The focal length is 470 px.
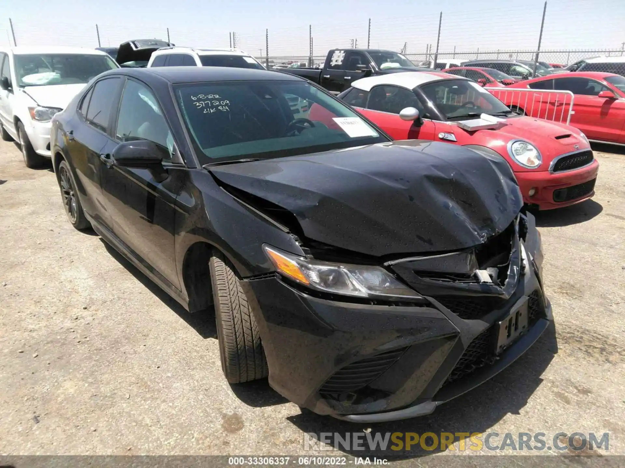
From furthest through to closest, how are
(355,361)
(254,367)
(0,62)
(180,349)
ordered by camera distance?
1. (0,62)
2. (180,349)
3. (254,367)
4. (355,361)

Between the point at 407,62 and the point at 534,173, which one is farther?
the point at 407,62

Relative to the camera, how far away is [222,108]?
2900 mm

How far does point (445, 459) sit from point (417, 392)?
1.19ft

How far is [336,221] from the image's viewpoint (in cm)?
202

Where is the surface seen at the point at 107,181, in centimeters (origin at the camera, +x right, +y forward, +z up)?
(-143, 330, 37)

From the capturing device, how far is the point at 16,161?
7.75 m

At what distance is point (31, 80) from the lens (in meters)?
7.29

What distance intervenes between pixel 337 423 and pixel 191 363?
952 millimetres

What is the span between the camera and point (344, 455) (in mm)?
2082

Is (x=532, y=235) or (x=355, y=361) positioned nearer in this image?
(x=355, y=361)

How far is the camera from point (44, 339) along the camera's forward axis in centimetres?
296

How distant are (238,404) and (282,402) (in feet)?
0.73

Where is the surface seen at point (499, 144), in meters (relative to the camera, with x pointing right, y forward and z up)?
(1.96, 4.93, 0.93)

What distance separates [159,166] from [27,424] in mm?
1450

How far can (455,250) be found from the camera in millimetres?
2045

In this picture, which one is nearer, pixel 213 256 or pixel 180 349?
pixel 213 256

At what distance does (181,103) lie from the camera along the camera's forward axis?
283 centimetres

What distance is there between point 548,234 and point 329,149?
2792 millimetres

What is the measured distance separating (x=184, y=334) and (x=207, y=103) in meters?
1.45

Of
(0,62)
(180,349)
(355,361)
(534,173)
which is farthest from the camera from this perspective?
(0,62)

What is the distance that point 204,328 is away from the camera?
10.1ft

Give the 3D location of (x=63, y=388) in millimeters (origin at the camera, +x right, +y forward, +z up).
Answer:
(-1330, 2521, -824)
